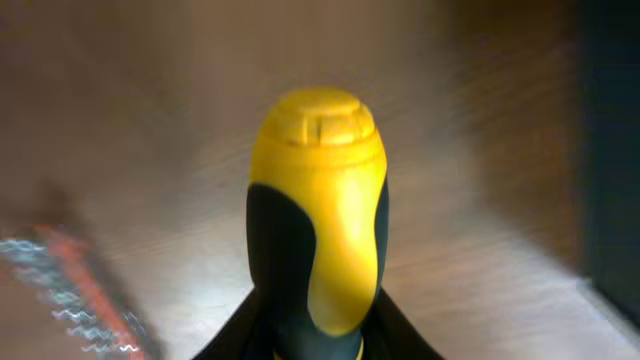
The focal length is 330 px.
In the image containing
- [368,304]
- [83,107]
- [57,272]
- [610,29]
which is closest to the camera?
[368,304]

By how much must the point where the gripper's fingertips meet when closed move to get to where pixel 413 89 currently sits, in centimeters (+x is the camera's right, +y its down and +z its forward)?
(4.4, -7.6, 5.5)

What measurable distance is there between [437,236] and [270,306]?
0.436 ft

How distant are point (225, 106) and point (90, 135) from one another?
0.245ft

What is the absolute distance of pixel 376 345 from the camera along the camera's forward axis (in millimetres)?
67

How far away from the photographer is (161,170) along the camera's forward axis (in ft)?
0.564

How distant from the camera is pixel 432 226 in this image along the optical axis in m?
0.175

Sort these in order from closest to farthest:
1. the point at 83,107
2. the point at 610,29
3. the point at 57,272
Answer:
1. the point at 610,29
2. the point at 83,107
3. the point at 57,272

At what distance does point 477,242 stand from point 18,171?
0.255 m

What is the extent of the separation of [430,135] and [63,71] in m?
0.181

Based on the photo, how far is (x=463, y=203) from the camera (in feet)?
0.556

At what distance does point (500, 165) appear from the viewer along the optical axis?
6.34 inches

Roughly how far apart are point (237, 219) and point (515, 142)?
0.148 meters

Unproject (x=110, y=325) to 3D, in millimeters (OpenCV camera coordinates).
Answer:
(-126, 87, 193)

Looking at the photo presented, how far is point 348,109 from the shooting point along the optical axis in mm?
57

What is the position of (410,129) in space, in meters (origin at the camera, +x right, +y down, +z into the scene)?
(0.043, -0.025, 0.157)

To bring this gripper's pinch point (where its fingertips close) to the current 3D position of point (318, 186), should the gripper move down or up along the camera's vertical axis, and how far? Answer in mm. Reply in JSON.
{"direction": "up", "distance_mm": 33}

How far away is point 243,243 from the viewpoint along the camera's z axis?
0.185m

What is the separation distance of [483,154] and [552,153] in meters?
0.033

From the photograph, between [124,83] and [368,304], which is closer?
[368,304]

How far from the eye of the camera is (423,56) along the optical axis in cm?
14.5

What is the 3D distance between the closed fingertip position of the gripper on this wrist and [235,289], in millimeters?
119

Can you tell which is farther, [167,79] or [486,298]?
[486,298]

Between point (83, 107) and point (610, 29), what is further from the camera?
point (83, 107)

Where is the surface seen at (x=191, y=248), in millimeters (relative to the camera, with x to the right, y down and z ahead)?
(-75, 39, 188)

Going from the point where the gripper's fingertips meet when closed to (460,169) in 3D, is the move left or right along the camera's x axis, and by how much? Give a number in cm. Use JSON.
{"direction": "right", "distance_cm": 7.1}

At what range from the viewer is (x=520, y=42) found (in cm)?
14.1
